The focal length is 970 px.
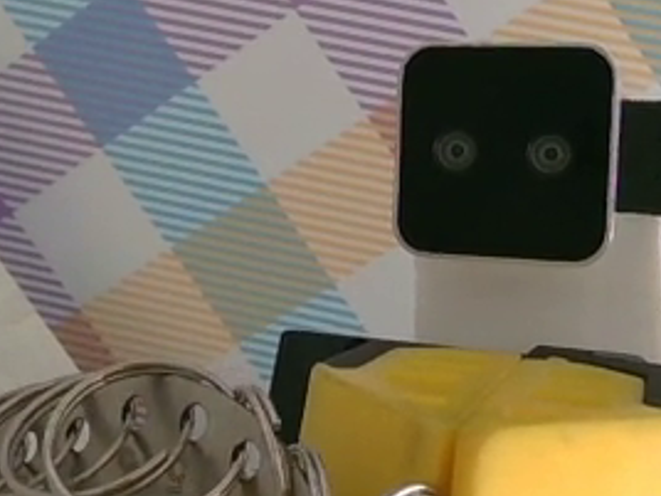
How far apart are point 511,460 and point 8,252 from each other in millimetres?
687

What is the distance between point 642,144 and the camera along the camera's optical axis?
0.596 ft

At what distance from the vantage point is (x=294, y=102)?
67.6 centimetres

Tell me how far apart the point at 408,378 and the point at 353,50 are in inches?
21.77

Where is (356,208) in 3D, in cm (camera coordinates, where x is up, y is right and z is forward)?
(2.8, 1.9, 68.8)

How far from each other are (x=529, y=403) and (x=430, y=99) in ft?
0.293

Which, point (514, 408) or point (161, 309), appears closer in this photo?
point (514, 408)

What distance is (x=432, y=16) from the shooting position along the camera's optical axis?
2.122ft

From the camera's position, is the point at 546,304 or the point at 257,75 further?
the point at 257,75

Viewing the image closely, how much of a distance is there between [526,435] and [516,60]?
0.334ft

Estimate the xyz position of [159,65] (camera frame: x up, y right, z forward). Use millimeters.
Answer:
(130, -122, 685)

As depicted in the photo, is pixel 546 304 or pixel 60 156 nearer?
pixel 546 304

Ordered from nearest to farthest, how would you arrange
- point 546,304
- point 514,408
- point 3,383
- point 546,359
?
1. point 514,408
2. point 546,359
3. point 546,304
4. point 3,383

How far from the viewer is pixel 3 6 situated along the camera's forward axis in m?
0.692

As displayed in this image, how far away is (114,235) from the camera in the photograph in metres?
0.721

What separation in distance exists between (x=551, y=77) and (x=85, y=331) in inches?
24.04

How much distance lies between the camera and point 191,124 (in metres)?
0.692

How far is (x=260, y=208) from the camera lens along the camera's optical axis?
699 millimetres

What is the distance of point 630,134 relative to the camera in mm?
182

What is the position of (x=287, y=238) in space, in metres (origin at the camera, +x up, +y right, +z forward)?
(0.008, -0.031, 0.702)

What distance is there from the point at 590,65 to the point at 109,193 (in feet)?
1.879

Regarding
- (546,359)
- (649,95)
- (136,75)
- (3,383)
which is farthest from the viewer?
(136,75)

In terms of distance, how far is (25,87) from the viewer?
704mm
